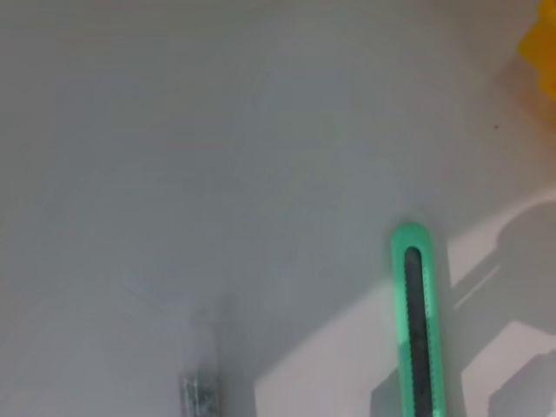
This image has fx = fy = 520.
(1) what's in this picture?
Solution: a pale, partly shadowed surface with a long green object that has a dark strip down its middle, a clear object at the bottom edge and a bit of something yellow in the top right corner.
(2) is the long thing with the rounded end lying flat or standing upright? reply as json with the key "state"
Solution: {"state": "lying flat"}
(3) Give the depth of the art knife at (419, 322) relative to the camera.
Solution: 19.5 cm
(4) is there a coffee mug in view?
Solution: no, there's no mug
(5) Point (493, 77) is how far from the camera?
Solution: 21.5 cm
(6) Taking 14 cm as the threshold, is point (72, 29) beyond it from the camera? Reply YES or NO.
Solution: YES
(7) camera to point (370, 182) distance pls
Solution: 21.0 cm
